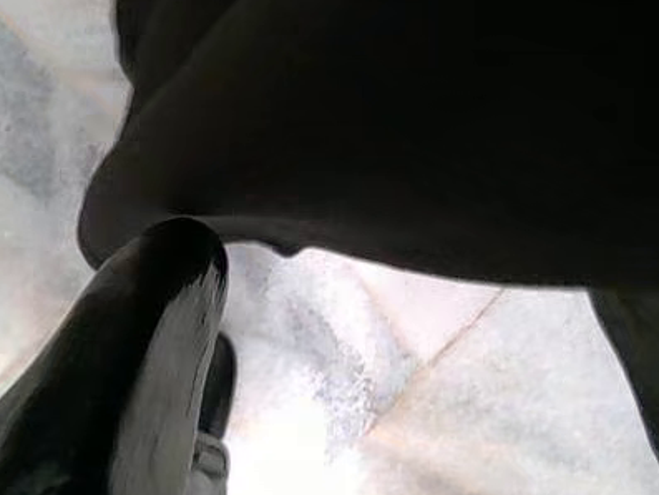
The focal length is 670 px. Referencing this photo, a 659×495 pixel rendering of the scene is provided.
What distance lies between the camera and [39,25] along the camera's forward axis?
59.2 centimetres

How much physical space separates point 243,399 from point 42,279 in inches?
8.37

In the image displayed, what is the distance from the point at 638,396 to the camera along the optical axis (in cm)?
9.2

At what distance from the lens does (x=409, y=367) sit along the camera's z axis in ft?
2.08

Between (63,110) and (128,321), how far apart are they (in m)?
0.59

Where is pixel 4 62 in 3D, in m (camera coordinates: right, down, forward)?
(-0.297, -0.169, 0.590)

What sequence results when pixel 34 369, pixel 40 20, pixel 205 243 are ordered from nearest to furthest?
pixel 34 369, pixel 205 243, pixel 40 20

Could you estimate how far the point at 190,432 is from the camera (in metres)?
0.09

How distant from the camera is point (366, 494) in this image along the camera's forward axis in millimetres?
632

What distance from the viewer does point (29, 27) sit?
0.59 metres

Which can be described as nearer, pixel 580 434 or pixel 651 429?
pixel 651 429

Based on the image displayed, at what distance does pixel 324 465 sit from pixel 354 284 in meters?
0.17

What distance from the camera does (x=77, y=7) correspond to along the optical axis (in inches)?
23.46

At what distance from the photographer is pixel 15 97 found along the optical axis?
0.59 meters

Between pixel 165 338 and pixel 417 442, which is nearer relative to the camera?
pixel 165 338

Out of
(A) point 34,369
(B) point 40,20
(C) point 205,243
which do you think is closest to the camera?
(A) point 34,369

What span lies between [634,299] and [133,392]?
0.198ft

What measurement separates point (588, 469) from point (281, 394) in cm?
30.2

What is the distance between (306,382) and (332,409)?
3.5cm

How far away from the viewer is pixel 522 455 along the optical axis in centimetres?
64.7

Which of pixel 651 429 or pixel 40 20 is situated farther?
pixel 40 20

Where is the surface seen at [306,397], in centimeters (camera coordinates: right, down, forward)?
(-2.2, 13.9, 62.5)

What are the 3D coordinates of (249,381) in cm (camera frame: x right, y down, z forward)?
(-7.3, 12.3, 62.0)
